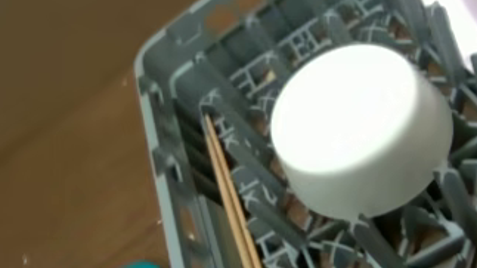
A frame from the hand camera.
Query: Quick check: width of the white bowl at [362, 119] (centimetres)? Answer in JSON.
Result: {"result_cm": 10.3}
